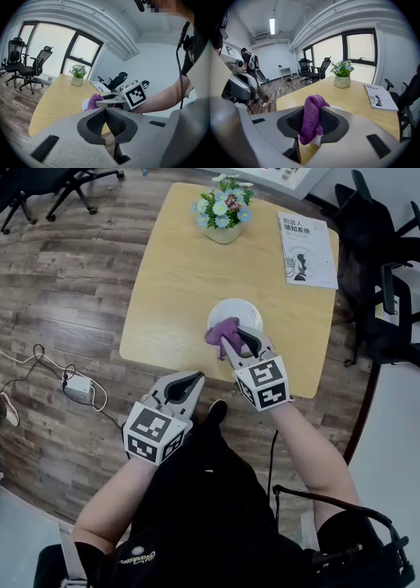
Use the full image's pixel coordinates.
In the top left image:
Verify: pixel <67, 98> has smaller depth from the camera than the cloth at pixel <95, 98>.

No.

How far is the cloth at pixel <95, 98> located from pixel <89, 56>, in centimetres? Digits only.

173.0

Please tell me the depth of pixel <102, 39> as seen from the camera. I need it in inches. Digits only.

50.2

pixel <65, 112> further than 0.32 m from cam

No.

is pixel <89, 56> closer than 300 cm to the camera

Yes.

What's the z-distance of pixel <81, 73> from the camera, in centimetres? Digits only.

39.6

